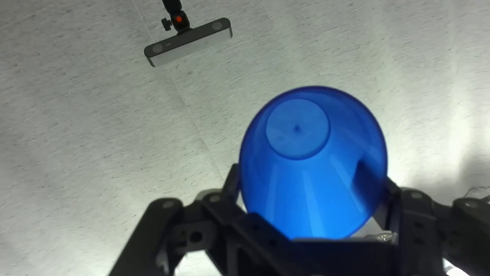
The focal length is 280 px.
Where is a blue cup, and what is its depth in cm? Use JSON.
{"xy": [317, 204], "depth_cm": 15.4}
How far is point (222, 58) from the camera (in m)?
0.926
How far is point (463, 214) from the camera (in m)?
0.109
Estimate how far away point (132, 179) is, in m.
1.050
